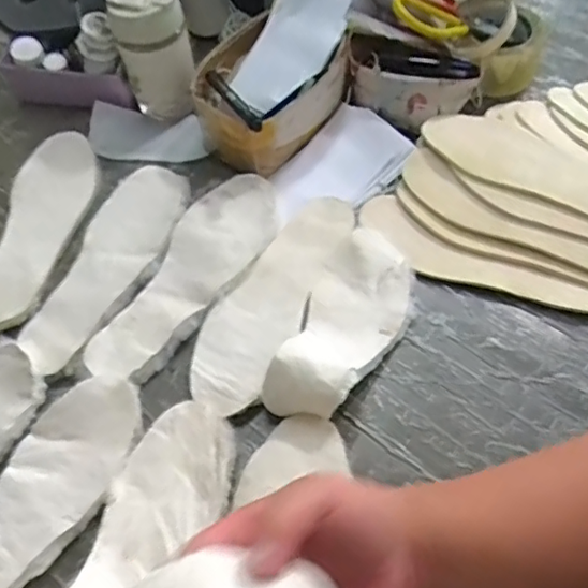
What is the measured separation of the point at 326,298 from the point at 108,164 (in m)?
0.33

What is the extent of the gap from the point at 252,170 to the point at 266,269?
0.443ft

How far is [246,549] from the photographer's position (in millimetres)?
264

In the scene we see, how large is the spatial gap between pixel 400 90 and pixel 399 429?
397mm

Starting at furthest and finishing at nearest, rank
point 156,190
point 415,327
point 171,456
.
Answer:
point 156,190, point 415,327, point 171,456

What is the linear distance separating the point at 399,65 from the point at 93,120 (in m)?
0.38

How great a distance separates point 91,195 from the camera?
2.422 feet

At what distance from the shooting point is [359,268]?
2.162 feet

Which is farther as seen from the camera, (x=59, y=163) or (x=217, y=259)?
(x=59, y=163)

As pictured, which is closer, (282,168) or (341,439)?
(341,439)

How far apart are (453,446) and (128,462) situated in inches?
11.34

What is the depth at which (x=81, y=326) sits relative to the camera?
64.5 cm

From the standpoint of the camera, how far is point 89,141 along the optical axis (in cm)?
79.2

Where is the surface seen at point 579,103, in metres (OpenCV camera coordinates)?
(0.330, -0.220, 0.733)

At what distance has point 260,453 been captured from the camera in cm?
55.8

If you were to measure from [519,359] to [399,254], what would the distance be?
15.9cm

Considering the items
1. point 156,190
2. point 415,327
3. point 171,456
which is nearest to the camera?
point 171,456

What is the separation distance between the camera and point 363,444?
1.882 ft

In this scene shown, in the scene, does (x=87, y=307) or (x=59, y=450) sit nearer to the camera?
(x=59, y=450)

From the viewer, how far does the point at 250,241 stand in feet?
2.23

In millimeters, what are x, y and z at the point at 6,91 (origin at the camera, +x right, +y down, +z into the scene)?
(-374, -263, 845)

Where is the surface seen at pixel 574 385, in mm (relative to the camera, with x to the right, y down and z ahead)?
(261, 85, 588)

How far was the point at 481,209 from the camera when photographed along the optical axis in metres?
0.67
